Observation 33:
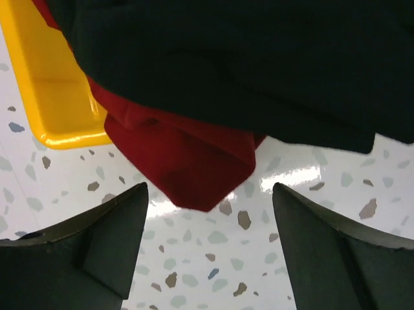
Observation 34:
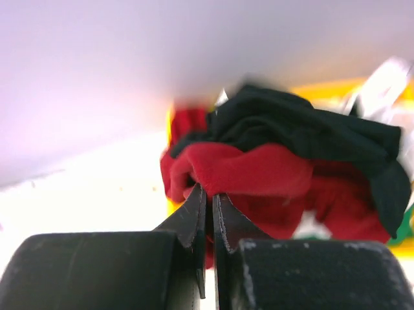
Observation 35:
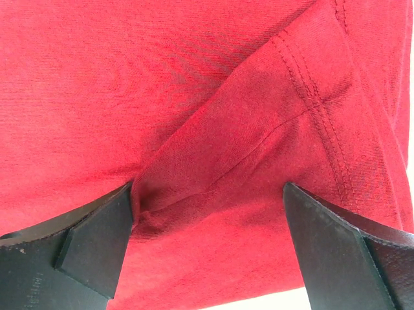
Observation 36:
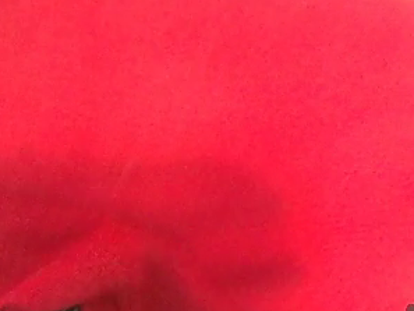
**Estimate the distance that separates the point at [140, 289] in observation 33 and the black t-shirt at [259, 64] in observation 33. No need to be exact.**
274 mm

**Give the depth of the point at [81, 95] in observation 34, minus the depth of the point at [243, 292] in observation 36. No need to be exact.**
176 mm

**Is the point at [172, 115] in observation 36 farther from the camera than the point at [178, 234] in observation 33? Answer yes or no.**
no

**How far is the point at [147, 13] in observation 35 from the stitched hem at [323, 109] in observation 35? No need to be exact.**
95 mm

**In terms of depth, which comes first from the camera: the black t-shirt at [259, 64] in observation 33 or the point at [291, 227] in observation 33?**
the black t-shirt at [259, 64] in observation 33

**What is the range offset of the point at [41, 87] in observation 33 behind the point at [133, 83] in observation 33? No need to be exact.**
75 mm

